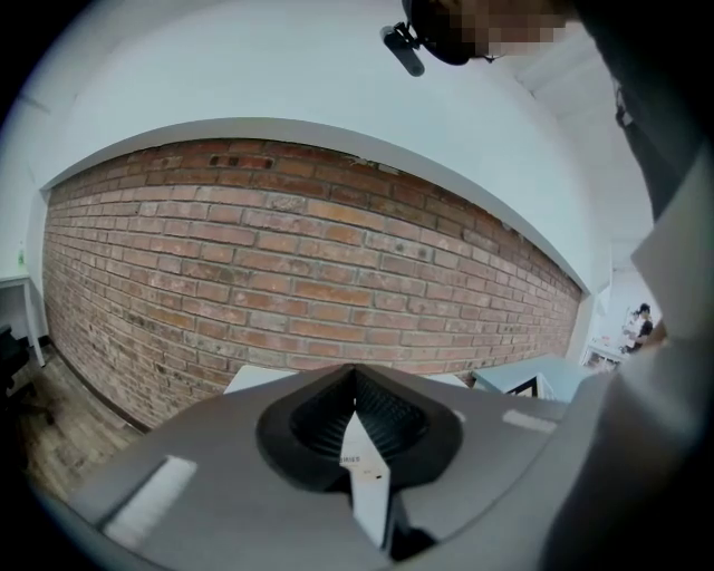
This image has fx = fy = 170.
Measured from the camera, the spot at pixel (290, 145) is 40.3 centimeters away.
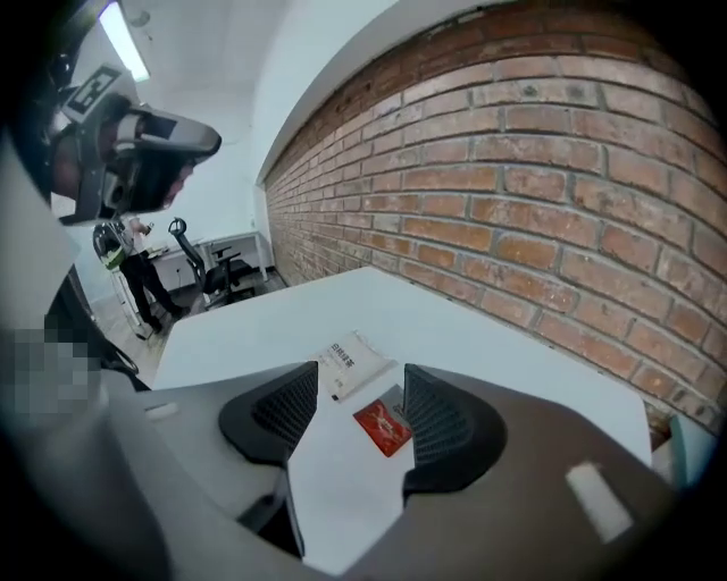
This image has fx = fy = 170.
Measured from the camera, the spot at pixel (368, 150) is 45.3 centimeters away.
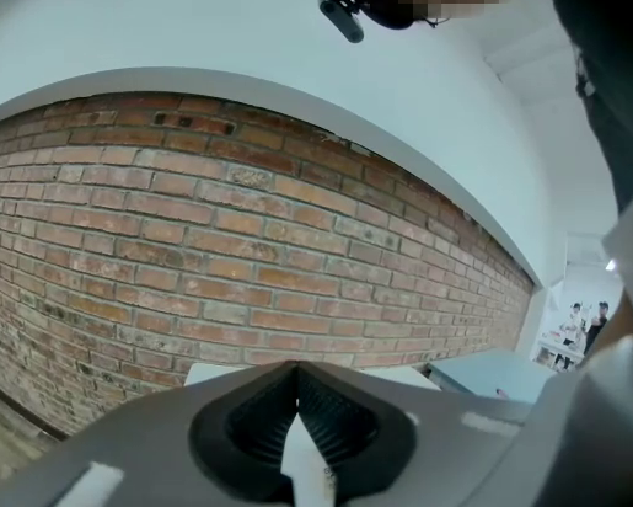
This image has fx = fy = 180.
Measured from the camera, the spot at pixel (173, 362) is 36.2 centimeters away.
